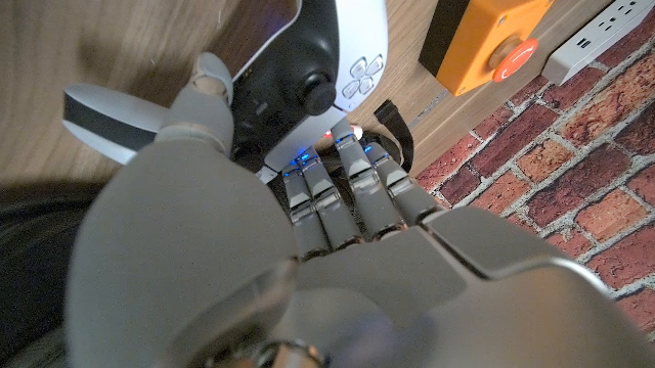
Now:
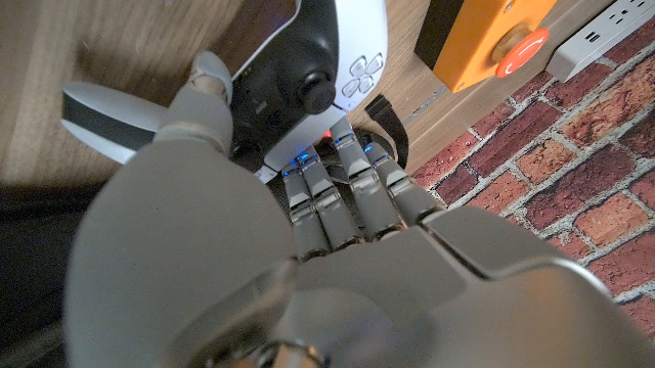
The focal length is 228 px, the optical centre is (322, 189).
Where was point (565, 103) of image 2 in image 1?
[561, 105]
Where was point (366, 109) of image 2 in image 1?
[375, 114]
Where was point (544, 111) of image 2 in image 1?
[542, 114]
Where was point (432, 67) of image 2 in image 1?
[435, 74]
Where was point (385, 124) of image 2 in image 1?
[392, 127]
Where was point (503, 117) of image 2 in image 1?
[502, 119]
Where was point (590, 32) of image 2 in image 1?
[581, 38]
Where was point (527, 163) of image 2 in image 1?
[527, 162]
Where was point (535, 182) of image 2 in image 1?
[536, 181]
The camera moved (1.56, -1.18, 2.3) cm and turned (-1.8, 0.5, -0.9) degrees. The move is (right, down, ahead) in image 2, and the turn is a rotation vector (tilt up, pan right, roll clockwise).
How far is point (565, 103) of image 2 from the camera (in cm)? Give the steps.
Match in image 1: (561, 105)
Lens distortion: small, but non-square pixels can throw off triangulation
Depth by eye ≈ 47.1 cm
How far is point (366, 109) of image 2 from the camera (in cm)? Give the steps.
Match in image 1: (375, 114)
Lens distortion: small
Corrected for the turn = (375, 114) rotated by (1.8, -0.5, 0.9) degrees = (375, 107)
Parallax in x = 375 − 366 = 9 px, too small to triangulate
Depth by eye ≈ 28.2 cm
